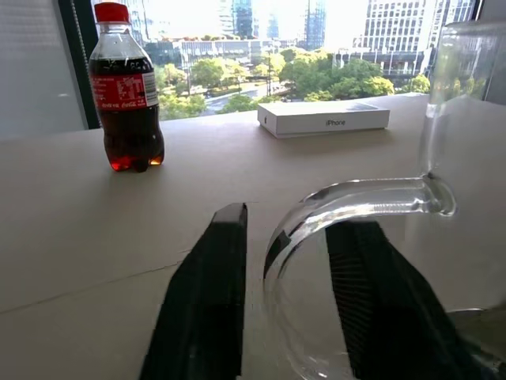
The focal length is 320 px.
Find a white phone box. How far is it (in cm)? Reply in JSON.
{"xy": [324, 118], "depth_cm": 42.2}
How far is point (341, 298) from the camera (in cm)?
7.6
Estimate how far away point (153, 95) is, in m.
0.300
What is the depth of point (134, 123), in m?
0.295
